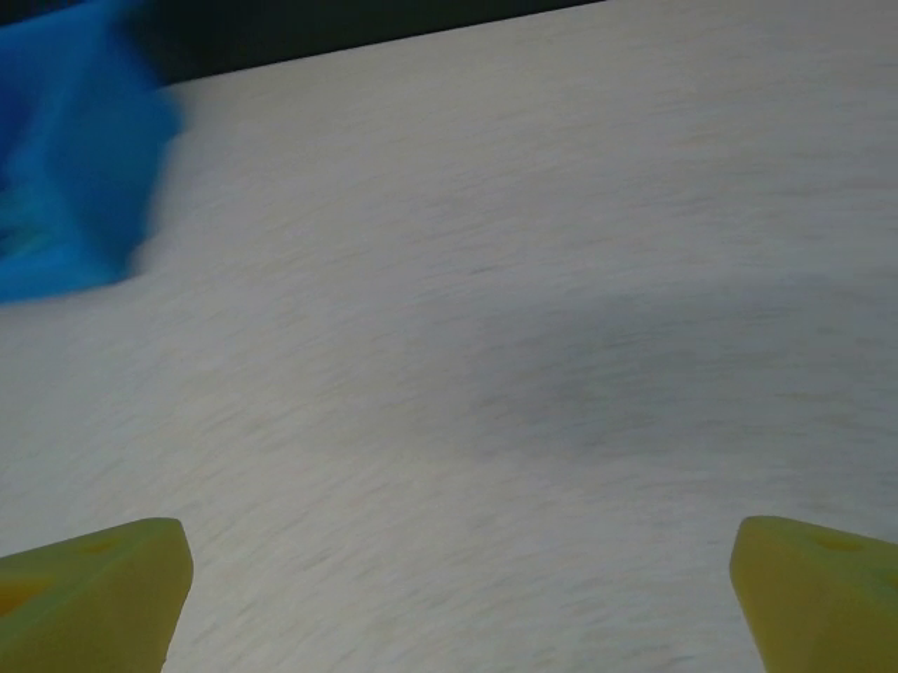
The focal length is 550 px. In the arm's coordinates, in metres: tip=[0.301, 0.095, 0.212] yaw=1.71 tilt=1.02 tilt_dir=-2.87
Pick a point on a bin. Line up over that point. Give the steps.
Bin: at (70, 182)
Where the gripper would land: (553, 628)
Gap right in the picture ~ -0.310 m
Gap up in the picture ~ 0.288 m
Picture right, in the arm's axes = (cos(yaw), sin(yaw)) = (cos(1.71), sin(1.71)) = (-0.139, 0.990)
Picture up, in the arm's axes = (-sin(yaw), cos(yaw)) = (-0.990, -0.139)
Move = gap right * picture right + gap up * picture up = -0.310 * (-0.139, 0.990) + 0.288 * (-0.990, -0.139) = (-0.242, -0.347) m
Goal = tip + move = (0.301, 0.095) + (-0.242, -0.347) = (0.059, -0.252) m
Distance to move = sqrt((-0.242)**2 + (-0.347)**2) = 0.423 m
Lined up before moving (within 0.02 m)? 0.423 >= 0.02, so no
